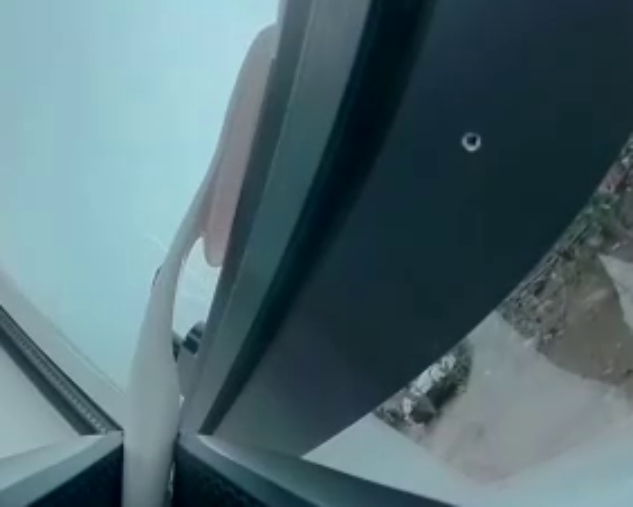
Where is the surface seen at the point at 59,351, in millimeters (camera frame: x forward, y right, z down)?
(557, -527, 215)

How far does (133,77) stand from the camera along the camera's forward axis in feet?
0.663

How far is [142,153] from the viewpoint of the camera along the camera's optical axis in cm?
23.6

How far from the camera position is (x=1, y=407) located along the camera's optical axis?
0.469 metres

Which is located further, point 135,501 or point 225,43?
point 225,43

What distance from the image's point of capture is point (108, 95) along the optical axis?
0.706 ft

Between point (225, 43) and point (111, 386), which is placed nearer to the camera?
point (225, 43)

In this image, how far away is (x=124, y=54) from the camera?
0.194 m

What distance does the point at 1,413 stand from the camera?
0.461 metres

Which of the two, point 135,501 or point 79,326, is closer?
point 135,501

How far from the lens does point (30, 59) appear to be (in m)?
0.216

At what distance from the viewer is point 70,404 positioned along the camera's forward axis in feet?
1.730

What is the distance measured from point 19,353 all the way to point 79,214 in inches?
21.08

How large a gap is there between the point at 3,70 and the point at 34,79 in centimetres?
6.9

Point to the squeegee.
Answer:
[156, 384]

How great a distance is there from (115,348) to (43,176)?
1.013 ft

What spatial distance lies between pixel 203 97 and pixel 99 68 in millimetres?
98

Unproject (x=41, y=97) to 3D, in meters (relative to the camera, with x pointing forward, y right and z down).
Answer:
(0.238, -0.248, -0.164)
